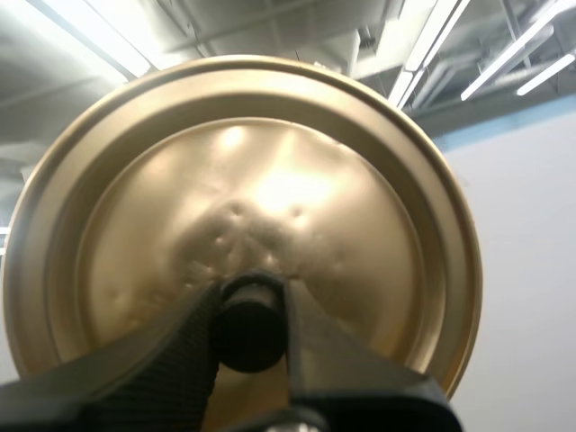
**What is the distance between the camera and the surface at <526, 369>? [millimeters] A rough figure will do.**
403

**What is the distance between the camera and the surface at <244, 356>? [millimeters] A rough figure will do.**
112

**What is the distance between the camera and the surface at <61, 79>? [millimeters] A rough figure will do.**
1893

**What is the distance between the camera and the surface at <514, 395>? [millimeters] A rough figure will do.**
404

**What is the distance between the camera and the surface at <363, 35>? [millimeters] A rough figure will do.**
2305

**What is the distance between the camera and the surface at <513, 386>? [millimeters] A rough figure will do.**
404

**What's the depth of the surface at <469, 163> in this frame? [millimeters] A rough figure will do.**
401

